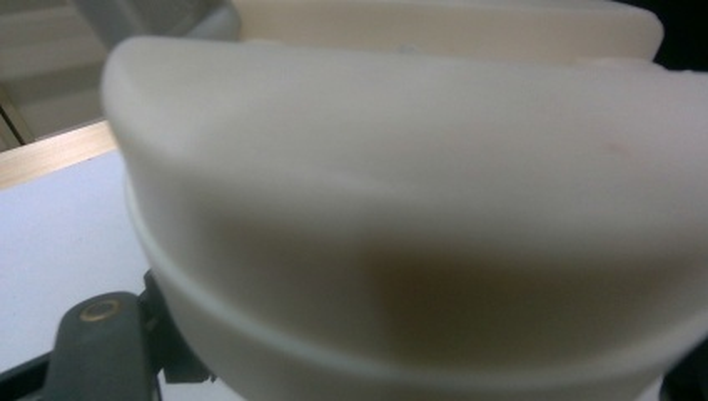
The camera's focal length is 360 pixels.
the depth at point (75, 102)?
1176 millimeters
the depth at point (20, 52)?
1019 millimeters
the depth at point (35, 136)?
1123 millimeters
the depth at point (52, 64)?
1084 millimeters
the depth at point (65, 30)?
1077 millimeters
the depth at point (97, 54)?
1164 millimeters
